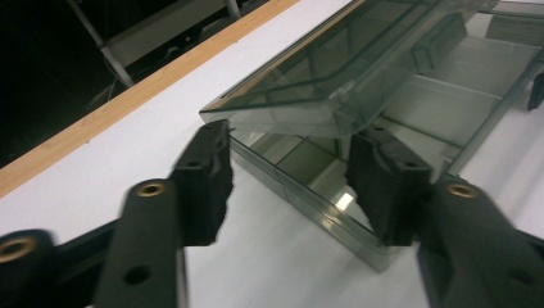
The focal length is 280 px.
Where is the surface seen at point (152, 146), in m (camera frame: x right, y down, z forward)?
(-0.106, -0.006, 0.249)

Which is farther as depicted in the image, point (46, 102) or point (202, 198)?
point (46, 102)

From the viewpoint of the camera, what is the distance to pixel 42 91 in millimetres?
1265

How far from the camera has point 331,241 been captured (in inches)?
5.95

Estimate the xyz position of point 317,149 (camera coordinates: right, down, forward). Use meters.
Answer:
(0.033, -0.003, 0.193)

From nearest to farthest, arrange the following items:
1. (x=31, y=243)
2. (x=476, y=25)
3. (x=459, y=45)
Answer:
(x=31, y=243) < (x=459, y=45) < (x=476, y=25)

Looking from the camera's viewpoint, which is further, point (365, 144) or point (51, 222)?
point (51, 222)

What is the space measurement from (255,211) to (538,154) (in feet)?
0.540

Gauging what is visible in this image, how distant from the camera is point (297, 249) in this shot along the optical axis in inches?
6.03

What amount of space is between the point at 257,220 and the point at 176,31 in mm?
1690

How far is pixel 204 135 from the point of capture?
10.3 centimetres

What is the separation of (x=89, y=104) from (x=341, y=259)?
6.551 feet

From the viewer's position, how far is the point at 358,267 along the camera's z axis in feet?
0.456

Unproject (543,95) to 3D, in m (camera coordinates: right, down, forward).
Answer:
(0.160, -0.034, 0.162)

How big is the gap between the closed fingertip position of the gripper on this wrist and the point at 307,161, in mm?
78

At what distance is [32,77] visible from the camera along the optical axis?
3.984 feet

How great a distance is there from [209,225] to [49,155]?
0.332 meters

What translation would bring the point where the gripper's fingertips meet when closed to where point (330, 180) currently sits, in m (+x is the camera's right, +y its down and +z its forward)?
(0.027, 0.010, 0.064)

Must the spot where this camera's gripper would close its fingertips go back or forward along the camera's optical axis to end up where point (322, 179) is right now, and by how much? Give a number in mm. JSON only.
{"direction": "forward", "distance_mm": 66}

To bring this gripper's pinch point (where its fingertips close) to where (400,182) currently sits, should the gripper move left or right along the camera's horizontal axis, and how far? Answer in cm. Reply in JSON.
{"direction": "right", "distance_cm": 2.5}

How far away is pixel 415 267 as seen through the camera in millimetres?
133

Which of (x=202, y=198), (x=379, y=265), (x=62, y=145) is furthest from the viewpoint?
(x=62, y=145)

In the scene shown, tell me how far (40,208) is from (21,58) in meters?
1.353

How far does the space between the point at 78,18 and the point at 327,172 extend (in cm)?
151.6

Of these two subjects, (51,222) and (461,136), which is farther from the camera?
(51,222)

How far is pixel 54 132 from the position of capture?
1484 millimetres

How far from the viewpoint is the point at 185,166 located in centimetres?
8.1
